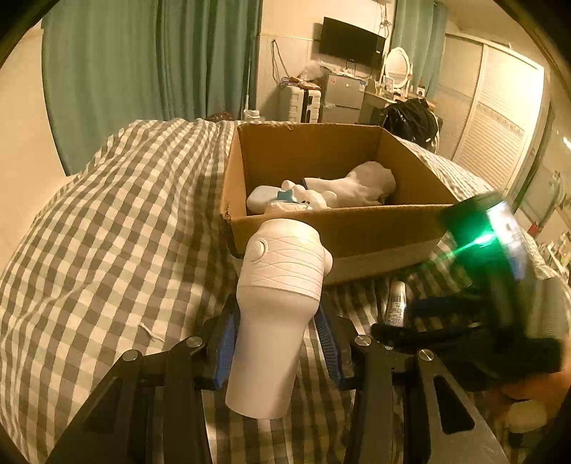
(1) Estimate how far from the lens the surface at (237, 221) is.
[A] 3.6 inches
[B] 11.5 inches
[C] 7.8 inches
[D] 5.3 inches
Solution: D
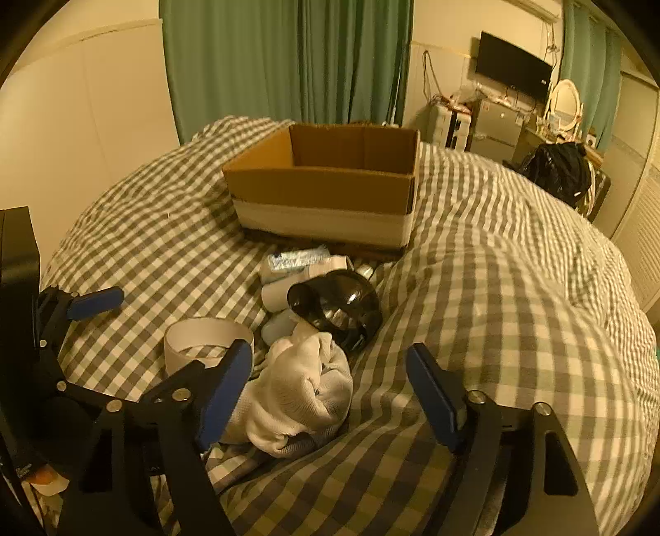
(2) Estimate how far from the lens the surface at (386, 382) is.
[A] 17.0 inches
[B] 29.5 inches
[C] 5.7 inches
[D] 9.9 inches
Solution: C
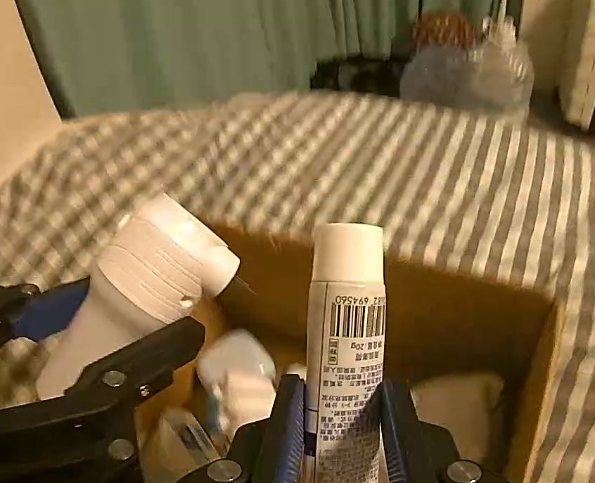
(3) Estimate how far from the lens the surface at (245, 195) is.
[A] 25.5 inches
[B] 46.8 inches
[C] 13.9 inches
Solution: C
